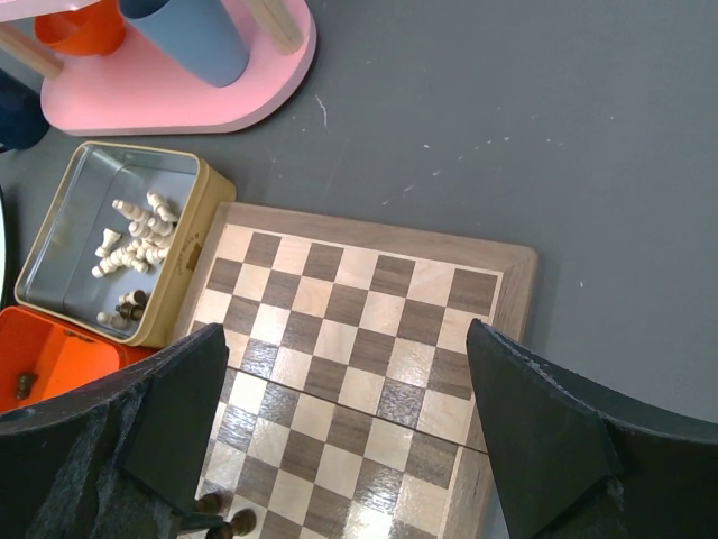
Input: What is the distance between the camera and pixel (311, 404) in millimeters? Roughly is fine. Format: JSON
Output: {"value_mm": 333}
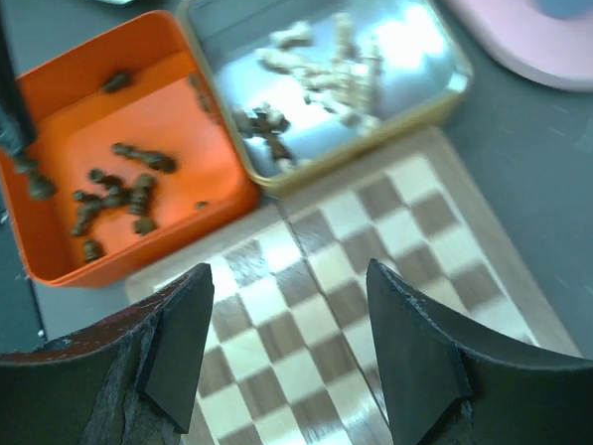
Input: What is the distance between the camera and pixel (27, 27) in millimeters? Roughly is fine. Format: JSON
Output: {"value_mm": 410}
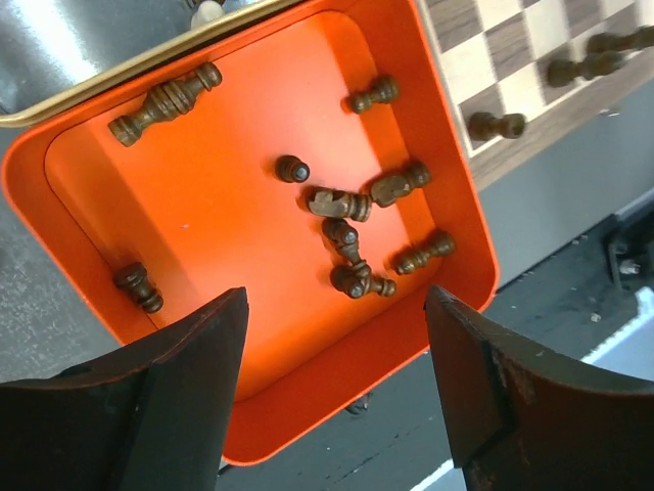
Input: What is the distance between the camera and pixel (602, 167) in millimeters? Roughly is fine. Format: JSON
Output: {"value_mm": 323}
